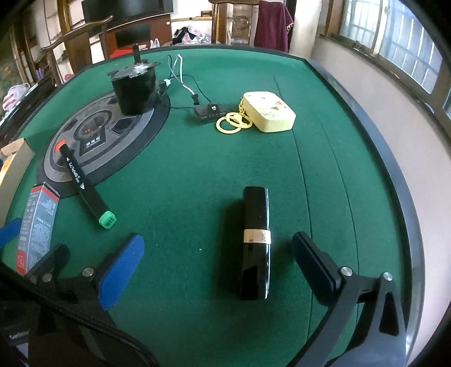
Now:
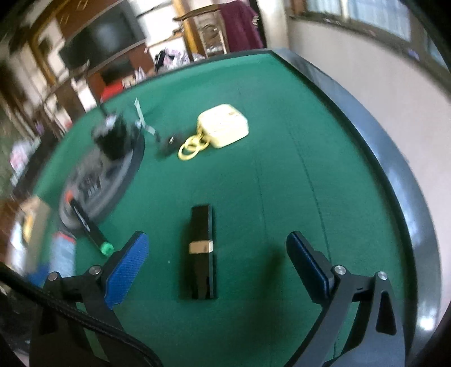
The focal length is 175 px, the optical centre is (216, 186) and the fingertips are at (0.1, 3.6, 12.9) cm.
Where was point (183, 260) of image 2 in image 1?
[222, 249]
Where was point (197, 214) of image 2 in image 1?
[251, 197]
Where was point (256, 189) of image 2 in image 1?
[302, 185]
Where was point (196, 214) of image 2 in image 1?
[249, 196]
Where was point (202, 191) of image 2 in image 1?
[246, 172]
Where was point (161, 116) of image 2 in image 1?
[193, 83]
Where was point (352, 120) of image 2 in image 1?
[376, 146]
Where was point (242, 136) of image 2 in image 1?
[288, 129]
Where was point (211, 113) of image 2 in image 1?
[258, 96]
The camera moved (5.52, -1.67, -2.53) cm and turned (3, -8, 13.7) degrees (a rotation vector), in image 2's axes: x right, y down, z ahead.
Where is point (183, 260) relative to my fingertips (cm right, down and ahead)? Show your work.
Match in image 1: (222, 249)
Lens distortion: small
Without the rotation = (222, 249) rotated by (-3, 8, -13.7) degrees = (264, 255)
Shift in x = 264 - 183 = 81 px
Pixels from centre = 264 - 216 = 48 px
Depth = (focal length * move right - pixels from centre * move ahead) / shift = (175 * 5.52 - 48 * (-2.53)) / 81 = (966 - (-121.44)) / 81 = 1087.44 / 81 = 13.4 cm
Right of the camera ~ -2.8 cm
Down from the camera ~ 6.1 cm
Offset = (right, down, depth) - fingertips = (-2.8, 6.1, 13.4) - (0.1, 3.6, 12.9) = (-2.9, 2.5, 0.5) cm
Would the fingertips close on that exact spot? no
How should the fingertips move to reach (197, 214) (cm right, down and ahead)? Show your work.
Match in image 1: (251, 197)
Lens distortion: small
Without the rotation = (251, 197) rotated by (-3, 8, -13.7) degrees = (280, 195)
Shift in x = 280 - 197 = 83 px
Pixels from centre = 280 - 216 = 64 px
Depth = (focal length * move right - pixels from centre * move ahead) / shift = (175 * 5.52 - 64 * (-2.53)) / 83 = (966 - (-161.92)) / 83 = 1127.92 / 83 = 13.6 cm
Right of the camera = (x - centre x) * depth / focal length = (197 - 216) * 13.6 / 175 = -1.5 cm
Down from the camera = (y - centre y) * depth / focal length = (214 - 186) * 13.6 / 175 = 2.2 cm
Offset = (right, down, depth) - fingertips = (-1.5, 2.2, 13.6) - (0.1, 3.6, 12.9) = (-1.6, -1.4, 0.7) cm
Would the fingertips close on that exact spot? maybe
